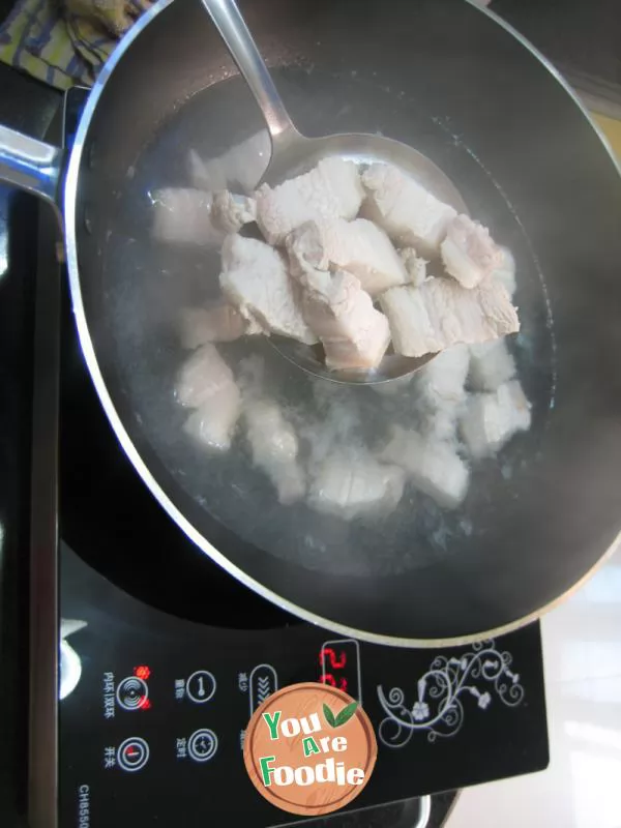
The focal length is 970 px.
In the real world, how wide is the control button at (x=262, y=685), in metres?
Around 0.015 metres across.
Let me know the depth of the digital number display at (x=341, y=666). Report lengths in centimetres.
The camera is 53.9 centimetres from the digital number display at (x=341, y=666).
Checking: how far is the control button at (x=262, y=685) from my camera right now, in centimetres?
Looks like 51.8 centimetres.
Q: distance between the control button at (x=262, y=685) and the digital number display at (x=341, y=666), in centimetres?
My estimate is 4.8 centimetres.
